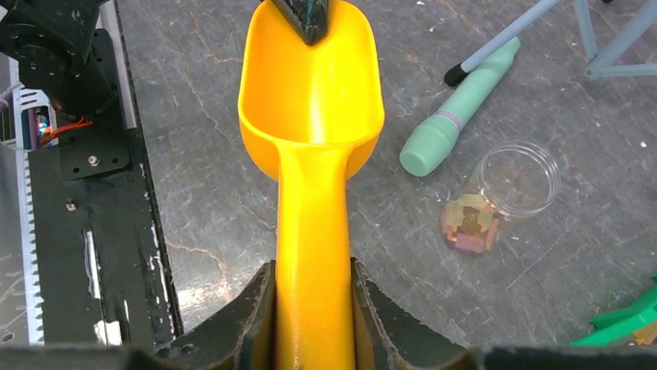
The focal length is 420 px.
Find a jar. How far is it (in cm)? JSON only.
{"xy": [510, 188], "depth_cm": 33.3}
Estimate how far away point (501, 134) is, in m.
0.48
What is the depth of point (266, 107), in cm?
17.3
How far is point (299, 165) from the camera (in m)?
0.14
